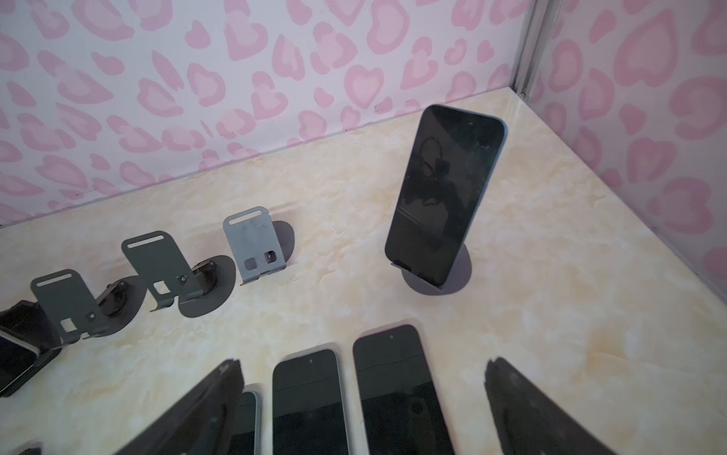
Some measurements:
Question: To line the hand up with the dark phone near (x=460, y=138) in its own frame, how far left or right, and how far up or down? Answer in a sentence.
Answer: The sideways and vertical offset from the gripper's axis to the dark phone near (x=460, y=138) is 8.4 centimetres to the right and 5.5 centimetres up.

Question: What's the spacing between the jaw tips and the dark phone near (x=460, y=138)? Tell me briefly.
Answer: Roughly 18.5 centimetres.

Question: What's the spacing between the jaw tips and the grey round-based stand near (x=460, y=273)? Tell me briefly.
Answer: Roughly 23.3 centimetres.

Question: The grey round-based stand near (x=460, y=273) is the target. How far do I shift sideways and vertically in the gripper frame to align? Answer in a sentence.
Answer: It's 11.8 centimetres to the right and 9.0 centimetres down.

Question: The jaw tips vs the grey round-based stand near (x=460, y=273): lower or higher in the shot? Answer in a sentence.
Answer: In the shot, the jaw tips appear lower than the grey round-based stand near (x=460, y=273).

